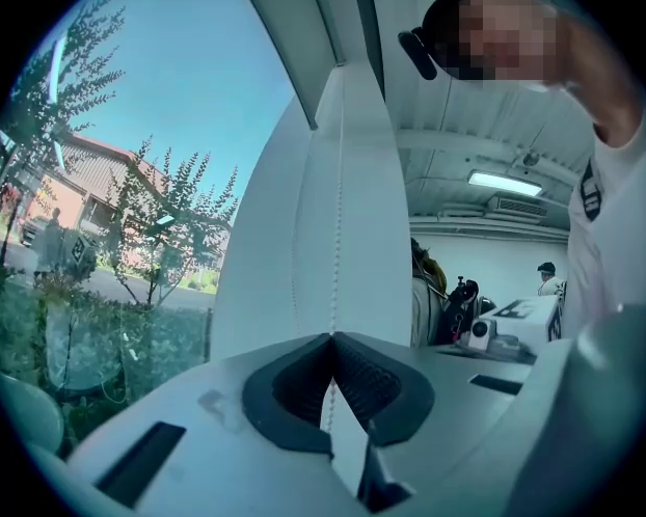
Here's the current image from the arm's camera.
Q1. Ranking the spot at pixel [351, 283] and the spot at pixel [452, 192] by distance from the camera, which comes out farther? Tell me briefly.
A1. The spot at pixel [452, 192], by depth.

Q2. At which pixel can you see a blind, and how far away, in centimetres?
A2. [366, 241], 24.7 cm

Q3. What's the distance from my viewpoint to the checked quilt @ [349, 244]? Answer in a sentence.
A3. I'd need a view that shows the checked quilt, and this one doesn't.

